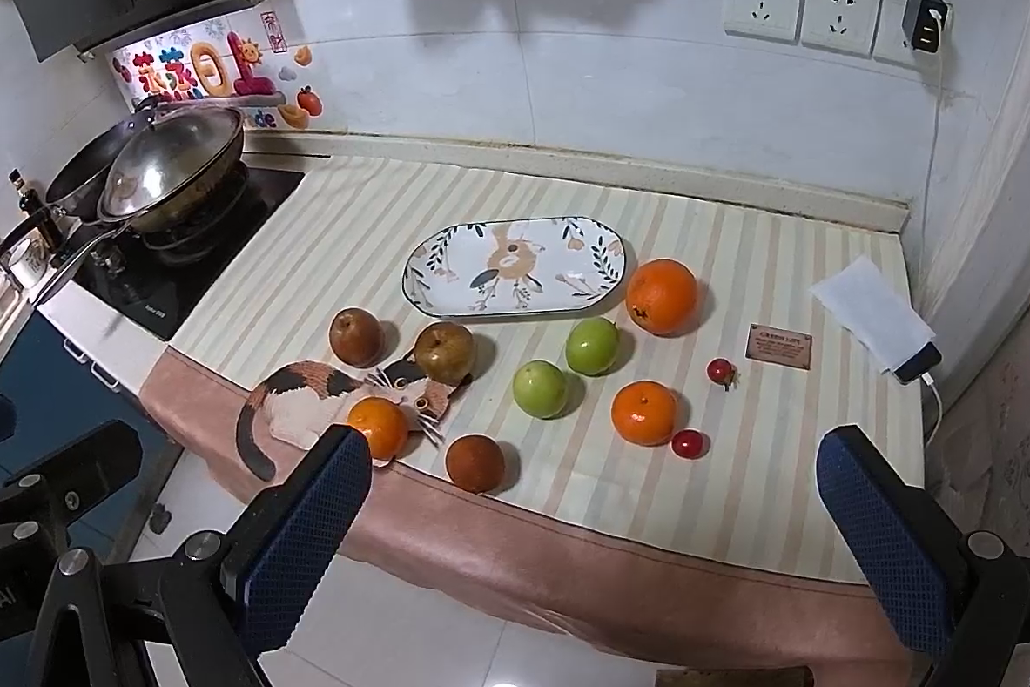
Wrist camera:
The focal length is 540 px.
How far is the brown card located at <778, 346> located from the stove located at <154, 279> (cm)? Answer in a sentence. A straight line from the brown card located at <778, 346> to the stove located at <154, 279> would be 100 cm long.
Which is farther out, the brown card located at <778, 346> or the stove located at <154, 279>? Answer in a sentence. For the brown card located at <778, 346> versus the stove located at <154, 279>, the deeper object is the stove.
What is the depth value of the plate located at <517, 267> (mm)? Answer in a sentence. The camera is separated from the plate located at <517, 267> by 676 mm.
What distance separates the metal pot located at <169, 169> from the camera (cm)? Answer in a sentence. The depth of the metal pot located at <169, 169> is 65 cm.
